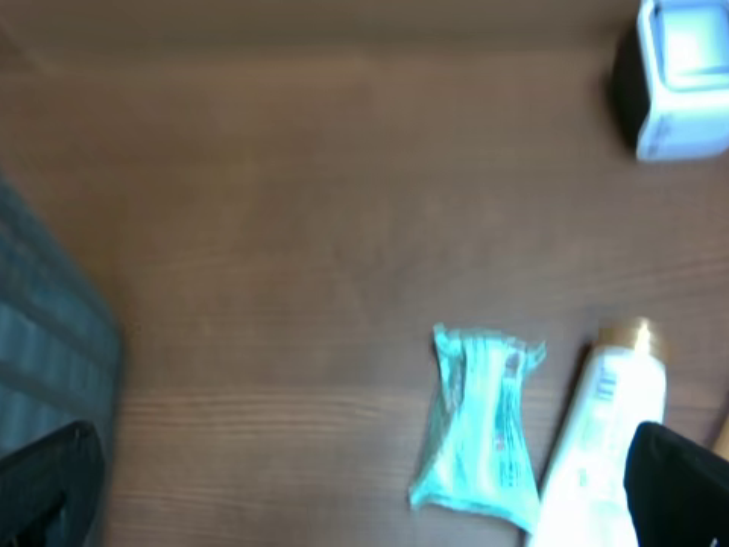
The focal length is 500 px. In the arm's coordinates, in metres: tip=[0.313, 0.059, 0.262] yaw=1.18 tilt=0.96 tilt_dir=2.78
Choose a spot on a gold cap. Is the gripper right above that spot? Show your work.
Gold cap: pixel (634, 333)
Spot straight below the gripper: (372, 518)
Offset right in the picture ~ 0.178 m
Offset up in the picture ~ 0.111 m
Picture right, in the arm's axes = (cos(yaw), sin(yaw)) = (cos(1.18), sin(1.18)) = (0.381, 0.925)
Picture up, in the arm's axes = (-sin(yaw), cos(yaw)) = (-0.925, 0.381)
Move = offset right * picture right + offset up * picture up = 0.178 * (0.381, 0.925) + 0.111 * (-0.925, 0.381) = (-0.035, 0.207) m
Target = tip + move = (0.313, 0.059) + (-0.035, 0.207) = (0.278, 0.266) m
Distance to move = sqrt((-0.035)**2 + 0.207**2) = 0.210 m
Lined up (within 0.02 m)? 0.210 >= 0.02, so no
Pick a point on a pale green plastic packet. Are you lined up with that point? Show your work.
Pale green plastic packet: pixel (474, 477)
Spot straight below the gripper: (372, 518)
Offset right in the picture ~ 0.065 m
Offset up in the picture ~ 0.023 m
Picture right, in the arm's axes = (cos(yaw), sin(yaw)) = (cos(1.18), sin(1.18)) = (0.381, 0.925)
Picture up, in the arm's axes = (-sin(yaw), cos(yaw)) = (-0.925, 0.381)
Move = offset right * picture right + offset up * picture up = 0.065 * (0.381, 0.925) + 0.023 * (-0.925, 0.381) = (0.003, 0.069) m
Target = tip + move = (0.313, 0.059) + (0.003, 0.069) = (0.316, 0.128) m
Distance to move = sqrt(0.003**2 + 0.069**2) = 0.069 m
Lined up (within 0.02 m)? 0.069 >= 0.02, so no
